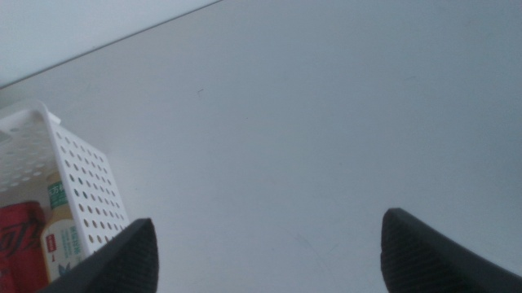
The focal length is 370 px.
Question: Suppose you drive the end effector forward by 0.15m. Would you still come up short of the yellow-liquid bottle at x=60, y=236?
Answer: yes

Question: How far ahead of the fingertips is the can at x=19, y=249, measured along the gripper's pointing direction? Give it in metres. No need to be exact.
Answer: approx. 0.21m

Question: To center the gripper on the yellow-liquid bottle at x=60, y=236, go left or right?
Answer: left

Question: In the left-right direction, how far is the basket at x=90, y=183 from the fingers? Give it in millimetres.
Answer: left: 167mm

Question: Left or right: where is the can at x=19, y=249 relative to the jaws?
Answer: left

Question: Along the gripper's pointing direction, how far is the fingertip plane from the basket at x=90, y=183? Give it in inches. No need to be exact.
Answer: approx. 9in

